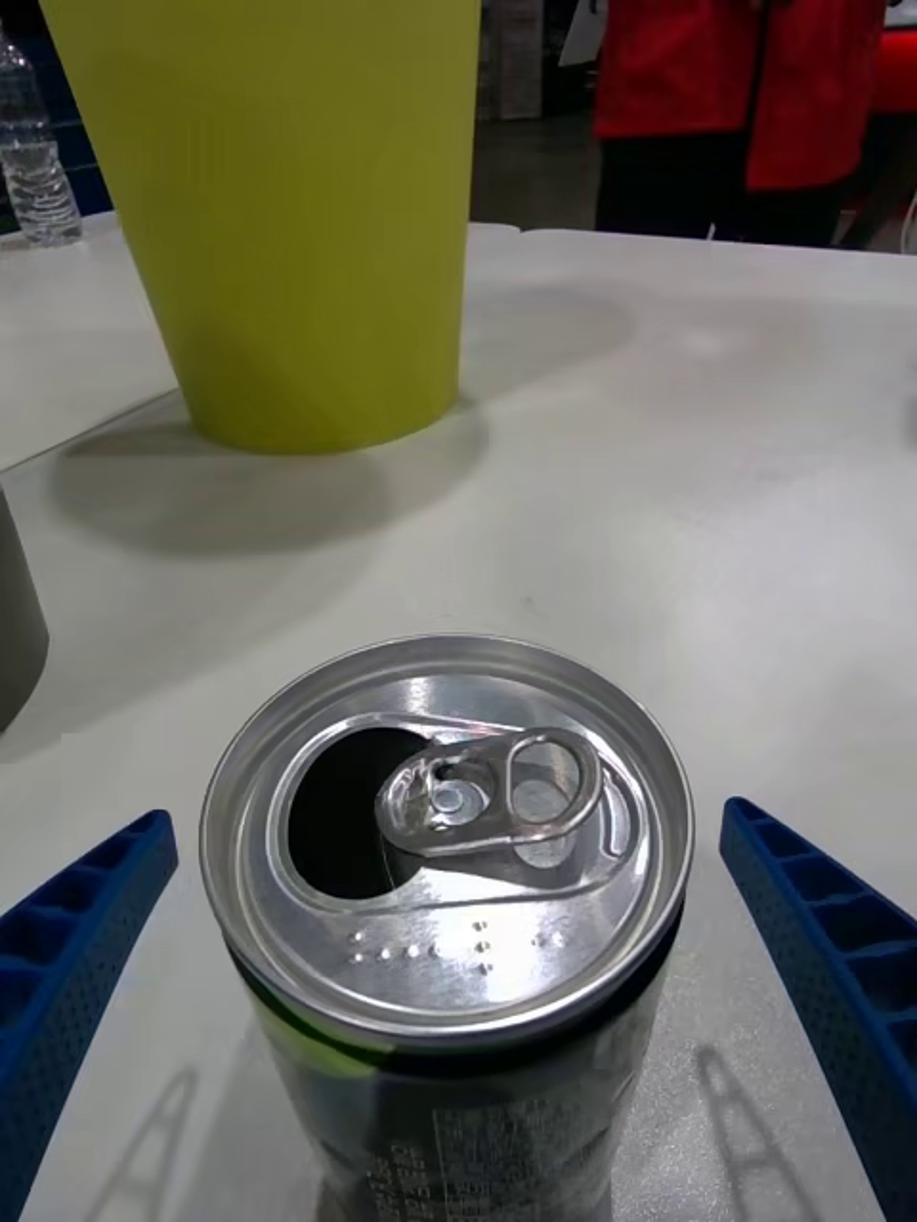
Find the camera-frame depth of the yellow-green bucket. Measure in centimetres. 30.4
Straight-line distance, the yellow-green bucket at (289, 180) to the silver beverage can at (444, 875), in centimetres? 31.3
